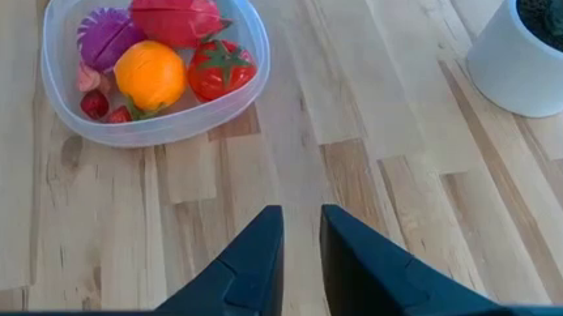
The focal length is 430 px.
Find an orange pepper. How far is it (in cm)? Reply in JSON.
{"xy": [149, 71], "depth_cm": 32.3}
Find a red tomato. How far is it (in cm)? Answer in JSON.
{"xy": [222, 65], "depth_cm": 33.0}
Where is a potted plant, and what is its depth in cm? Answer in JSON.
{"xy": [555, 38], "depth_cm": 33.5}
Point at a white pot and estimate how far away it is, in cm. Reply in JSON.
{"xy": [529, 77], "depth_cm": 34.5}
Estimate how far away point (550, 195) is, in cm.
34.7
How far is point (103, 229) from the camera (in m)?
0.318
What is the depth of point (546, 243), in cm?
32.8
